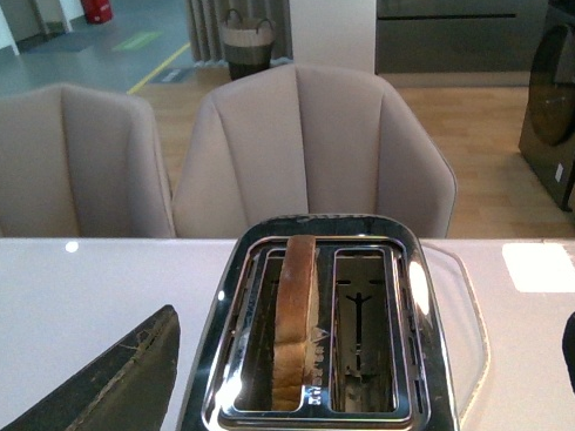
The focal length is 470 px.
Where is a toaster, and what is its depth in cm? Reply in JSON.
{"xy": [372, 429], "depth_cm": 23.7}
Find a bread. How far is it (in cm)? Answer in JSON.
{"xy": [297, 308], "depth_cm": 26.7}
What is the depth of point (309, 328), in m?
0.28
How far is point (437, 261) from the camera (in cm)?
65.1
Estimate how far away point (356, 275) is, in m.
0.38
